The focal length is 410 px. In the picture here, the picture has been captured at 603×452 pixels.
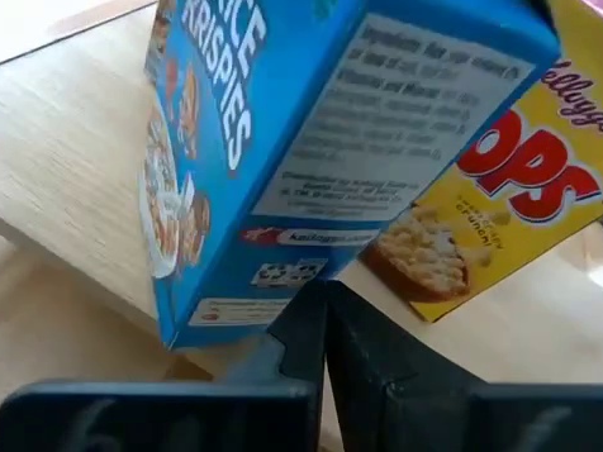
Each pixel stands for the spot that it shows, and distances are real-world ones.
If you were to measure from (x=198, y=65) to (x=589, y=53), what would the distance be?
10.8 cm

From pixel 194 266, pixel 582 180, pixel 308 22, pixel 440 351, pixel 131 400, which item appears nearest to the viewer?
pixel 131 400

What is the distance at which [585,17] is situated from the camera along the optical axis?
0.114 m

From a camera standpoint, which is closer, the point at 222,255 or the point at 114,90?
the point at 222,255

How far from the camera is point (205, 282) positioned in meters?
0.097

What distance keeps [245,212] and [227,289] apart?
1.15 inches

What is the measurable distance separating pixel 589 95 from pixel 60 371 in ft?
0.666

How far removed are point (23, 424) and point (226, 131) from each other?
0.212 feet

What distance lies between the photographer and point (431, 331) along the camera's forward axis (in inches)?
7.63

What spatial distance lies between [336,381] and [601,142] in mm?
109

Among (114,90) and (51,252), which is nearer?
(51,252)

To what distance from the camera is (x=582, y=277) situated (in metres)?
0.294

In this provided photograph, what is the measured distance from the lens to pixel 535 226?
14.6cm

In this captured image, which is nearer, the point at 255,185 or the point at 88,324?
the point at 255,185

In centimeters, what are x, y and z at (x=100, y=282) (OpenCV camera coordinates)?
(-6.7, 1.9, 13.5)

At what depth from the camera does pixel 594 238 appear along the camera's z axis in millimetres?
450

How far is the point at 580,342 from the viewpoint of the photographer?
24.8 cm

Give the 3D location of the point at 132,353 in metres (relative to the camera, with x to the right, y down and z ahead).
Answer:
(-0.071, 0.054, 0.169)

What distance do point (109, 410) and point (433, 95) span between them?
0.059m

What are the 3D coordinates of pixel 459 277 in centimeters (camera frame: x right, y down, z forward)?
(6.5, 2.1, 17.1)

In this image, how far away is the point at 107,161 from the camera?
0.162 meters

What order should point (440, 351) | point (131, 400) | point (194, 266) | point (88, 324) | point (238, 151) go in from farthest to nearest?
point (440, 351)
point (88, 324)
point (194, 266)
point (238, 151)
point (131, 400)

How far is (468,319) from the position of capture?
0.212m
